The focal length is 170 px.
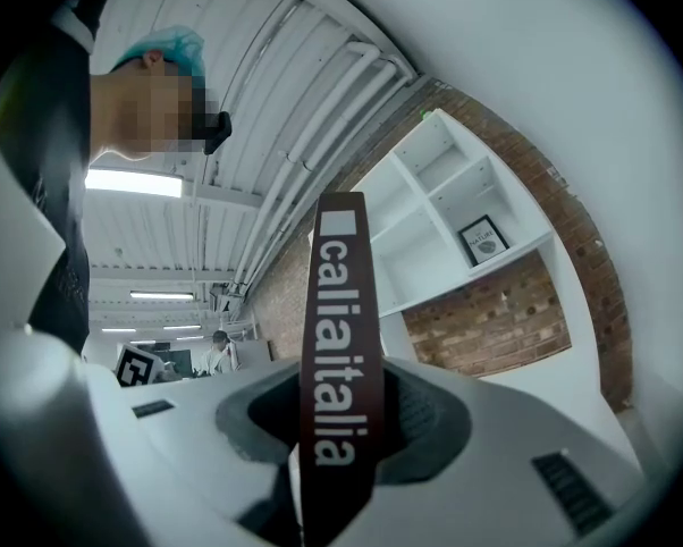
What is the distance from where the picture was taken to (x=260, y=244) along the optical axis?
1.966 metres

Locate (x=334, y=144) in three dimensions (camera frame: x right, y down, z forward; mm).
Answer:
(-55, -995, 1138)

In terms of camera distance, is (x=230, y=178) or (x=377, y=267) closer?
(x=377, y=267)

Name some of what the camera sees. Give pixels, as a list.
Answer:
- ceiling (258,119)

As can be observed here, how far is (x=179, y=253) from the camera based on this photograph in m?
1.997

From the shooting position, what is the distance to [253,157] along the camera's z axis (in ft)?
4.329

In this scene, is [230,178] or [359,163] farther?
[230,178]

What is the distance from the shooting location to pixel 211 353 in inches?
56.50

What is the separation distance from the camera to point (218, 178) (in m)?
1.364

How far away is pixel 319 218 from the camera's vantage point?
0.107 m

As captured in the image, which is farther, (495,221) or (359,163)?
(359,163)

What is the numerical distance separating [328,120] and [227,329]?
326.7 cm

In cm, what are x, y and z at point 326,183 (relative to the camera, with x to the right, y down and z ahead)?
(-14.3, -85.2, 150.0)

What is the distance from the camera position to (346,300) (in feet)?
0.281

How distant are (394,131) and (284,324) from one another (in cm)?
226.1

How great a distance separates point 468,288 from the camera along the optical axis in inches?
27.49

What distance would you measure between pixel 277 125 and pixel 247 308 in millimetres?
3333

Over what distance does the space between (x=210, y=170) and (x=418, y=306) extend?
6.809 feet
